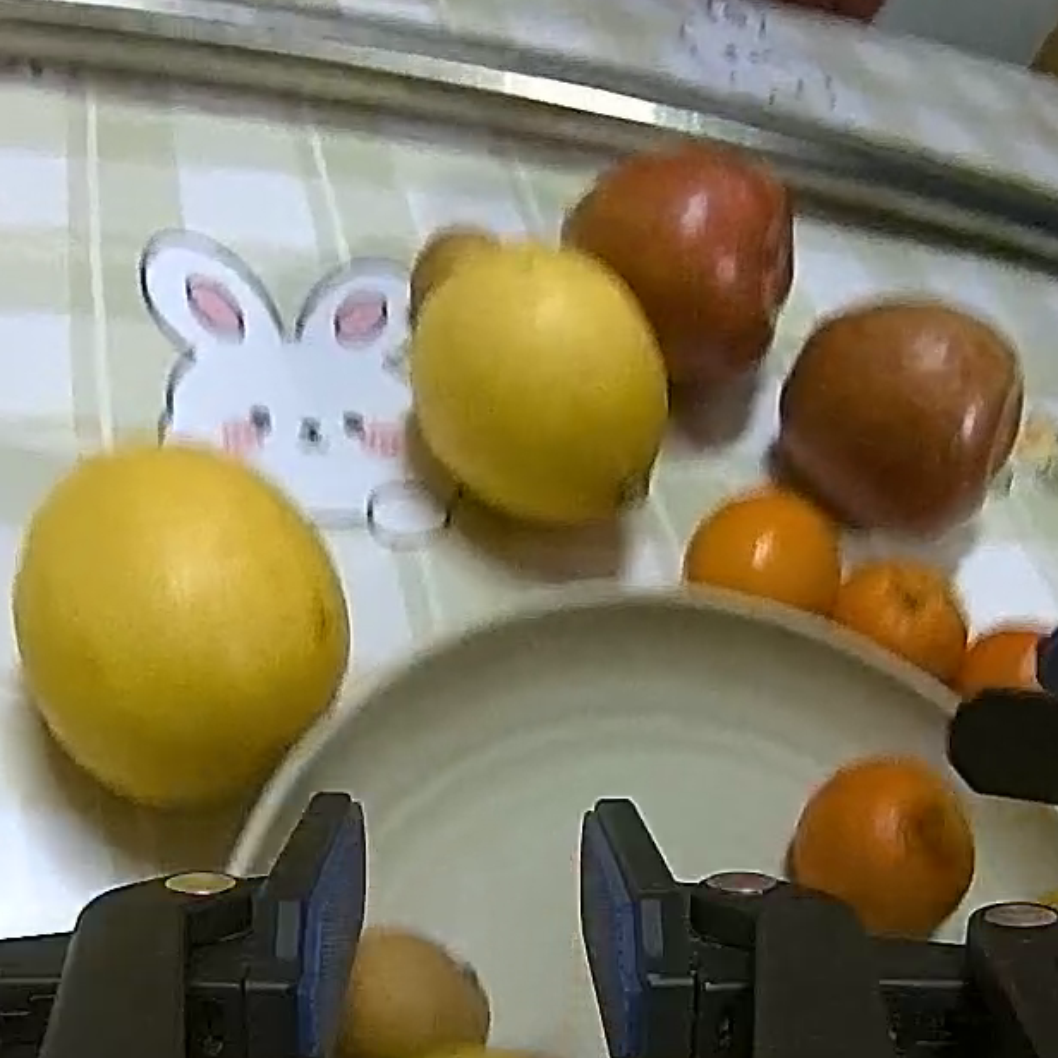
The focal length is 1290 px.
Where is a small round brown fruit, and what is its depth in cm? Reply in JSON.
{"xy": [693, 227], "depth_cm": 29.8}
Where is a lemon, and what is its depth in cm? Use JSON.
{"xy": [177, 607], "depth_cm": 18.2}
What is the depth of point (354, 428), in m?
0.286
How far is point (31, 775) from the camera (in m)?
0.206
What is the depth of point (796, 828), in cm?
24.5
